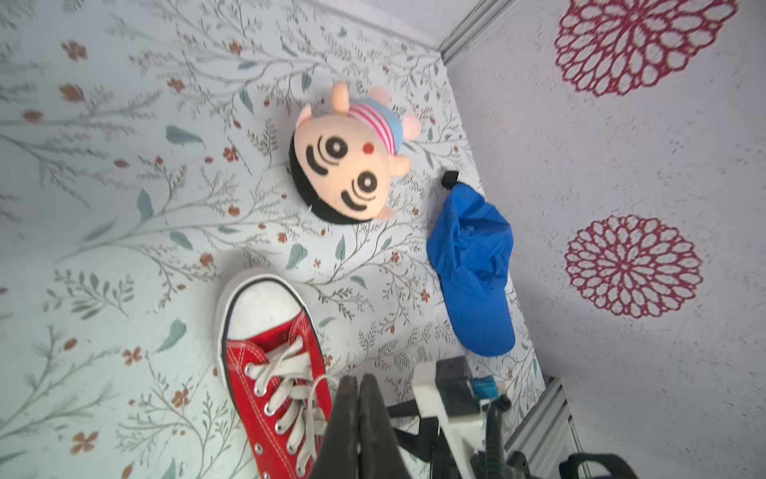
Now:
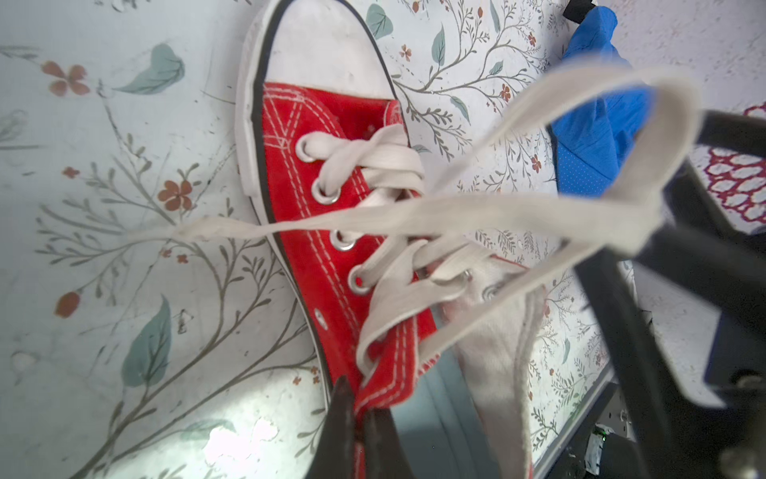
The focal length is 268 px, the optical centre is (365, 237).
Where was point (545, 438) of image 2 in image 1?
out of view
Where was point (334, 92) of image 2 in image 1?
[262, 332]
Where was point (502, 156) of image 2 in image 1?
[394, 301]
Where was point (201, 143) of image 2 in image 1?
[193, 365]
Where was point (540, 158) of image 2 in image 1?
[428, 290]
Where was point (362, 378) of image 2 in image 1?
out of view
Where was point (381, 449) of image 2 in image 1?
on the gripper
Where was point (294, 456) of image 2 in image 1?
out of view
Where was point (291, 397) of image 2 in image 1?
out of view
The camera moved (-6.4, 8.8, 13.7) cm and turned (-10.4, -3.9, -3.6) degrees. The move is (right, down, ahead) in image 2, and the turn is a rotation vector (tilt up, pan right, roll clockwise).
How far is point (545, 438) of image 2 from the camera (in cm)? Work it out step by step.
Same point in image 1: out of view, so can't triangulate
Estimated depth ≈ 26.0 cm
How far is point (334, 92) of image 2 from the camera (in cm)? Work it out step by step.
Same point in image 1: (262, 332)
Lens distortion: small, but non-square pixels can throw off triangulation
Estimated depth ≈ 11.7 cm
